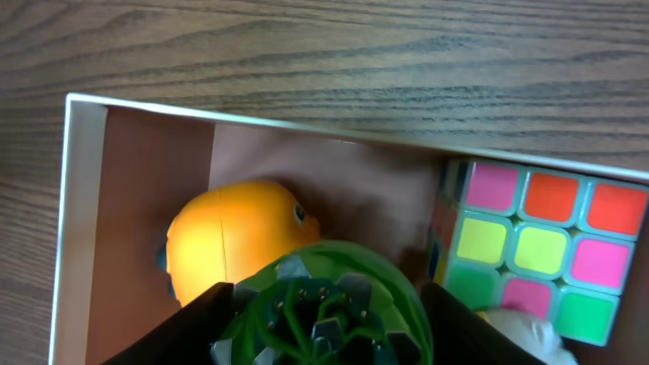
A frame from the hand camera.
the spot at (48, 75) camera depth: 21.4 cm
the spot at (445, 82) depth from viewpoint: 16.8 cm
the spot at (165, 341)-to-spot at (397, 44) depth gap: 11.0 cm
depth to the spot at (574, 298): 11.1 cm
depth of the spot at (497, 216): 11.4 cm
